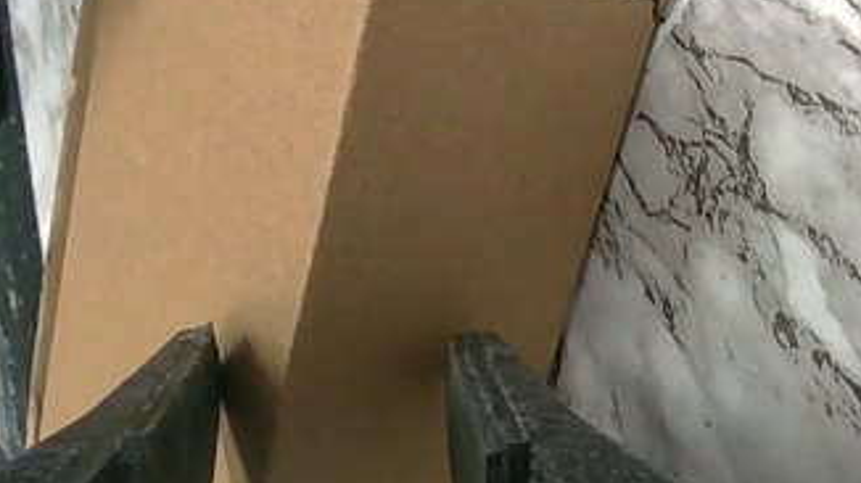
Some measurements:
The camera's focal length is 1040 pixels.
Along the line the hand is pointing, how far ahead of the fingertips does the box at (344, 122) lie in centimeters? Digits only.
0.9
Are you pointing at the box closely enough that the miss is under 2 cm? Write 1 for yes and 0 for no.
0
